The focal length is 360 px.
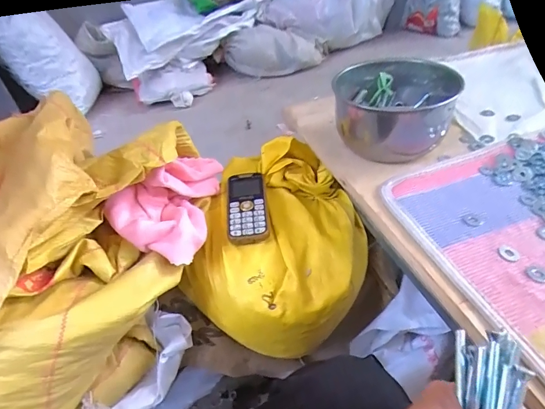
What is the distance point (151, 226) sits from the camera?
46.5 cm

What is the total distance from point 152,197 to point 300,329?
0.271 m

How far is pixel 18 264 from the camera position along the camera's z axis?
0.362m

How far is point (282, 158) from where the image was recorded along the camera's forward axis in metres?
0.597

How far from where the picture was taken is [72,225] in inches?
17.24

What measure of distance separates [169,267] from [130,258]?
0.061 metres

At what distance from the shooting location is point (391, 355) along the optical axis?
580 millimetres

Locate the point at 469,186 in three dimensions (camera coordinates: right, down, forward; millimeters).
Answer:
(248, -23, 457)

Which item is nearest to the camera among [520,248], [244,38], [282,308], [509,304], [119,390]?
[509,304]

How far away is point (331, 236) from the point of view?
517mm

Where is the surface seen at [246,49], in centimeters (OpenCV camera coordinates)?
(-16.4, -97.2, 228.3)

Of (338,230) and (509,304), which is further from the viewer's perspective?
(338,230)

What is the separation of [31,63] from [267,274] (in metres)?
1.430

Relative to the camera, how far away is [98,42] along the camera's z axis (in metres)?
1.366

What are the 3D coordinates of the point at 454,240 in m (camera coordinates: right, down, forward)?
(0.194, 0.039, 0.386)

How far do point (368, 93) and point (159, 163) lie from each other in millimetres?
355

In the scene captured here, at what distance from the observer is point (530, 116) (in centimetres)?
57.1

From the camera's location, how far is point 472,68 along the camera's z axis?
2.377 ft

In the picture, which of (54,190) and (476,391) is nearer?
(476,391)

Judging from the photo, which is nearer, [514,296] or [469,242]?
[514,296]

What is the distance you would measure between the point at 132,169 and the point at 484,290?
408 mm

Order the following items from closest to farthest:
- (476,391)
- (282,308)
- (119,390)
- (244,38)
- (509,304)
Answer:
(476,391), (509,304), (282,308), (119,390), (244,38)

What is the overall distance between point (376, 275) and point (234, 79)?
183.5 centimetres
